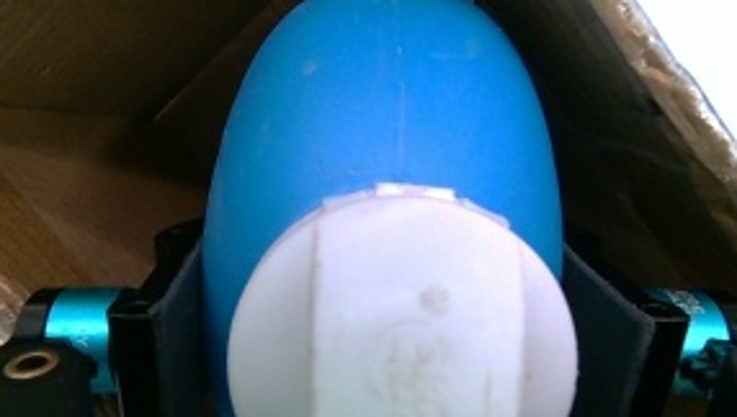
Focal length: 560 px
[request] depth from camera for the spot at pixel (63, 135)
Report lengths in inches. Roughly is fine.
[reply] Estimated at 6 in.
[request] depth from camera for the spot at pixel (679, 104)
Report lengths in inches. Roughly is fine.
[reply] Estimated at 3 in.
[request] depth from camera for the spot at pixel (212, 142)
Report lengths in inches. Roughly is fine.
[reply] Estimated at 10 in.
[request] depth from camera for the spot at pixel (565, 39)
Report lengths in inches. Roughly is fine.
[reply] Estimated at 4 in.
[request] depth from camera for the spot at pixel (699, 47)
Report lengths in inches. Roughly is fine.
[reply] Estimated at 10 in.
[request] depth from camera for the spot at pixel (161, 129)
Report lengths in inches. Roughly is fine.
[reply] Estimated at 9 in.
